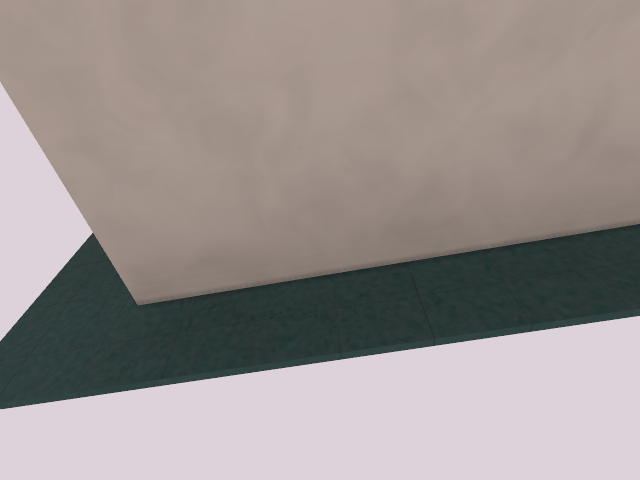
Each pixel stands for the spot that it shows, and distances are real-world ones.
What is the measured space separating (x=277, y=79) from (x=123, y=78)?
67.2 cm

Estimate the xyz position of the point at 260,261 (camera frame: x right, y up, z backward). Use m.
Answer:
(-0.352, -0.127, -2.244)

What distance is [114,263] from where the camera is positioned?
221.4 centimetres

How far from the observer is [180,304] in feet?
7.66

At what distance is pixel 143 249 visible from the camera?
85.30 inches

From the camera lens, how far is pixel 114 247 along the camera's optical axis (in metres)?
2.15

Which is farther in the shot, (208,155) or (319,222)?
(319,222)

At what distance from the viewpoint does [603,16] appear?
1.59 meters

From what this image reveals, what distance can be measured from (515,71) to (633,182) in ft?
3.22

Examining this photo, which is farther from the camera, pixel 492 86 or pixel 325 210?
pixel 325 210

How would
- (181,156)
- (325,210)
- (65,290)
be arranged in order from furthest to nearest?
(65,290)
(325,210)
(181,156)

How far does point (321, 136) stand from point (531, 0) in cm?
102.3

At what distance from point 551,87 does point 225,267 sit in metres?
1.92

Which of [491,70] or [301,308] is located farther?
[301,308]

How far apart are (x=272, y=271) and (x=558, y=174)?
1.66m

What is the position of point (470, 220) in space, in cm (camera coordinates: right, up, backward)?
(84.8, 11.0, -213.7)

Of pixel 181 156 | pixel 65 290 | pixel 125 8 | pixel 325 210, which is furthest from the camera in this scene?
pixel 65 290

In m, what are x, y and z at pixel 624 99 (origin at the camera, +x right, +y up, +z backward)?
(1.437, 0.663, -1.790)

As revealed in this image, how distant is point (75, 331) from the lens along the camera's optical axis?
2.30m

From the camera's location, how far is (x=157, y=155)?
73.25 inches

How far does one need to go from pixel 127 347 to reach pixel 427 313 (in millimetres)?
1641

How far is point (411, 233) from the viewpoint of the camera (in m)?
2.17

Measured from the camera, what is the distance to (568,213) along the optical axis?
2134 mm
